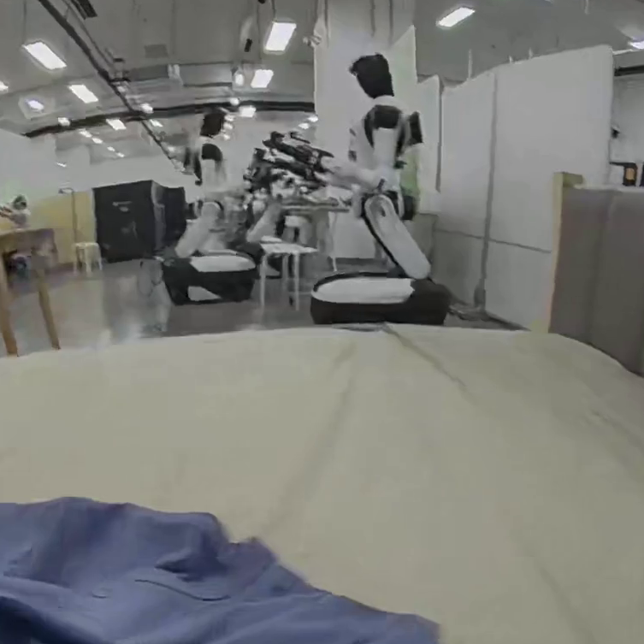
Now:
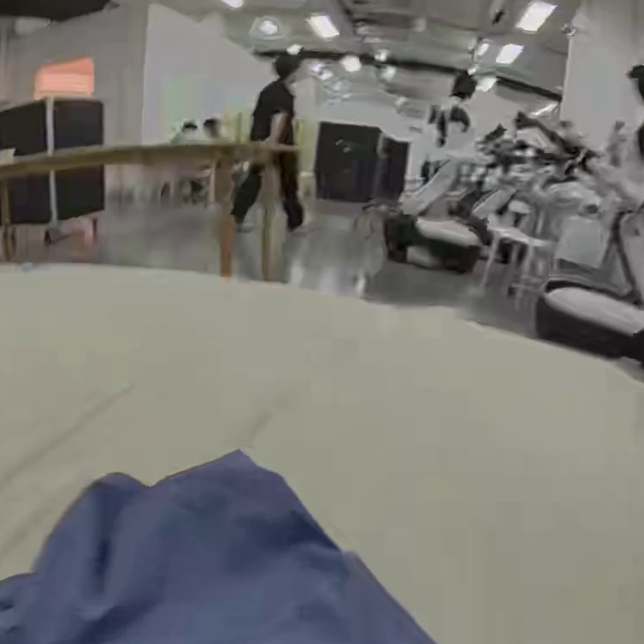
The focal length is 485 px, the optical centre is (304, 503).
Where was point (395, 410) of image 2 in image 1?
[108, 415]
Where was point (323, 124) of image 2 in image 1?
[96, 190]
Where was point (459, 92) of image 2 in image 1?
[209, 129]
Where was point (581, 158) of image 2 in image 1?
[314, 161]
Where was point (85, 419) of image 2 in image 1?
out of view
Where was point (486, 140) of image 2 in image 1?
[251, 166]
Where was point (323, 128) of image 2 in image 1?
[97, 194]
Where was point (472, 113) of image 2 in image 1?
[225, 145]
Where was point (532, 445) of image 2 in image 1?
[219, 405]
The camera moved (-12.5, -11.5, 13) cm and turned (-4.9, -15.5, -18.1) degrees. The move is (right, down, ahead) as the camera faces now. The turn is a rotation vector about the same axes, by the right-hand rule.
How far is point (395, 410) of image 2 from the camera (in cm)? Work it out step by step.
In image 1: (108, 415)
Lens distortion: too large to triangulate
Estimated depth ≈ 47.2 cm
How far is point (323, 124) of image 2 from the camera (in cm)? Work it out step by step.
In image 1: (96, 190)
Lens distortion: too large to triangulate
Estimated depth ≈ 592.1 cm
